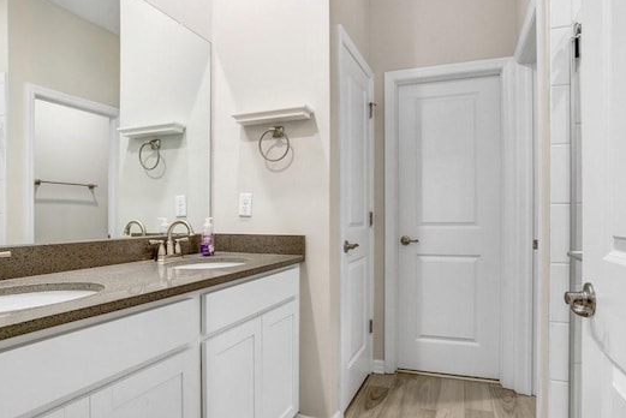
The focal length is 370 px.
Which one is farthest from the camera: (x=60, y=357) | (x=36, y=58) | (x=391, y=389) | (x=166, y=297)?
(x=391, y=389)

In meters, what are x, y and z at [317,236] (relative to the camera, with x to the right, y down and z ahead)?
(0.03, 0.13, 1.83)

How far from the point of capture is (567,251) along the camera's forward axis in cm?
127

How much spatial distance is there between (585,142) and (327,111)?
3.99 feet

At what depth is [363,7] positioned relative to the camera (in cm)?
246

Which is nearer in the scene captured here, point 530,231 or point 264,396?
point 264,396

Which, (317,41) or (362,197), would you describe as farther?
(362,197)

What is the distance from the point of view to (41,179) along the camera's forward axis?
1.39 meters

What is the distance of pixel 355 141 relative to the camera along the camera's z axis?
87.5 inches

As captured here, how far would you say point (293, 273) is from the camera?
1766mm

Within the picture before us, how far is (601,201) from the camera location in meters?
0.68

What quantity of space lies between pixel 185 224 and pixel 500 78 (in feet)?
6.90

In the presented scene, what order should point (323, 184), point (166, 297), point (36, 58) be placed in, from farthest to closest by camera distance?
point (323, 184)
point (36, 58)
point (166, 297)

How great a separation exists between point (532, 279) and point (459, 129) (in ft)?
3.48

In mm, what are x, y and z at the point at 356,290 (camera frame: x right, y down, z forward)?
(266, 491, 2225)

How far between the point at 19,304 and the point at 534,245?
235cm

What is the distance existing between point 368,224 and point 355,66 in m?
0.99

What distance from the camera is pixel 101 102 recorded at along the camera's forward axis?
1604 millimetres

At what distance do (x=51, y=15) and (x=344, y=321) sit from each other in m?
1.81

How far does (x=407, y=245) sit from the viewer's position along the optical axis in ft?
8.37

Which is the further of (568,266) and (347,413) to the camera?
(347,413)

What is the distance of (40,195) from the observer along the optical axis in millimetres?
1386

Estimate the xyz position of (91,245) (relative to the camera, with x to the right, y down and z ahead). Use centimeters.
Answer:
(-87, 15, 153)
